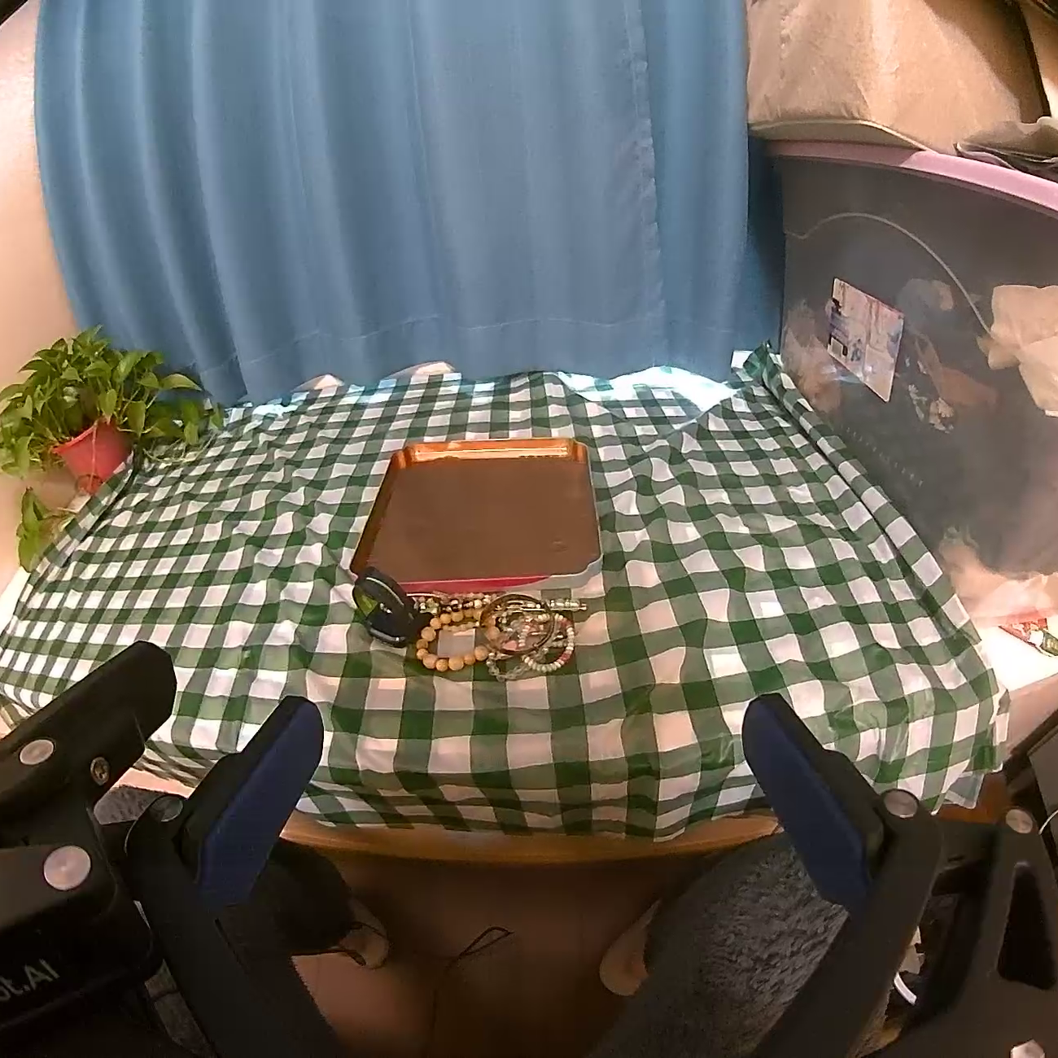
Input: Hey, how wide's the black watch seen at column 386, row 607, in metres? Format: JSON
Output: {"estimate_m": 0.071}
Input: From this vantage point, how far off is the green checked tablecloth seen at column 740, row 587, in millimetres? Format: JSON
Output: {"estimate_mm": 444}
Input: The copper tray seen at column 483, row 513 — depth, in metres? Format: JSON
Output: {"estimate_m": 0.556}
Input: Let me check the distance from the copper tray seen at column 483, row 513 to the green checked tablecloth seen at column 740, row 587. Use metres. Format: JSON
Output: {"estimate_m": 0.284}
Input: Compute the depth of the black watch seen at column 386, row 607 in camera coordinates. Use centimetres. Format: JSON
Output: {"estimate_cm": 40.7}
